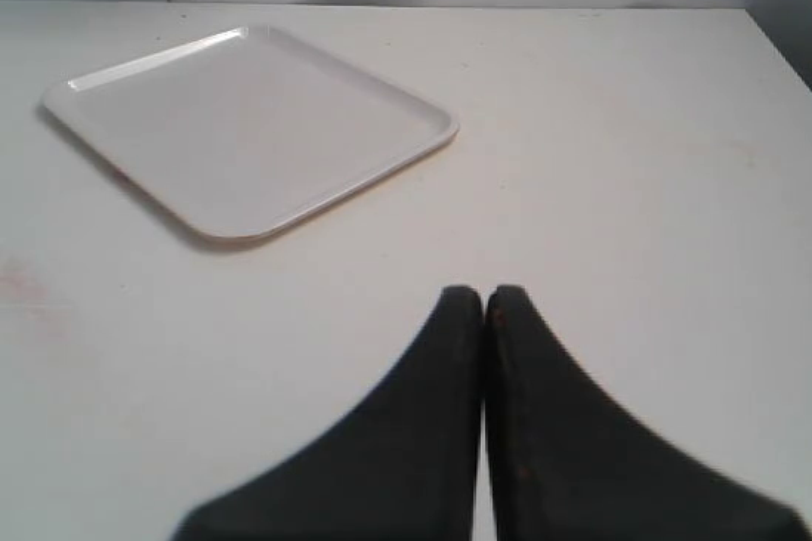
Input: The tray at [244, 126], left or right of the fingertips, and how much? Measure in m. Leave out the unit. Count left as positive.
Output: +0.16
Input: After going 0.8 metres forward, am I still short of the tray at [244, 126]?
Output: no
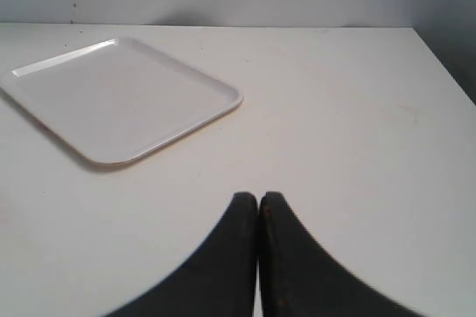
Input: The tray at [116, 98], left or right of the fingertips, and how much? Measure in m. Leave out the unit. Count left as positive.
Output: +0.16
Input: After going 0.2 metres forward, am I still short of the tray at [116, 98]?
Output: yes
